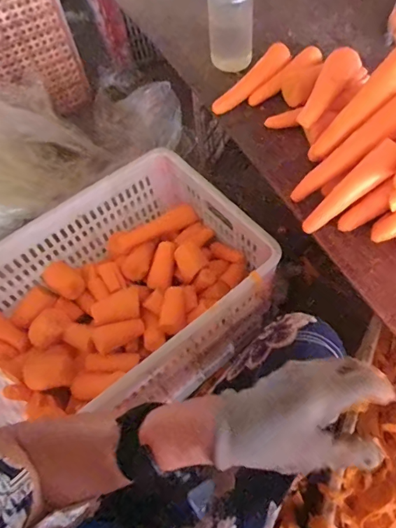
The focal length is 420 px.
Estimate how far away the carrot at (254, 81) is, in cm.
79.0
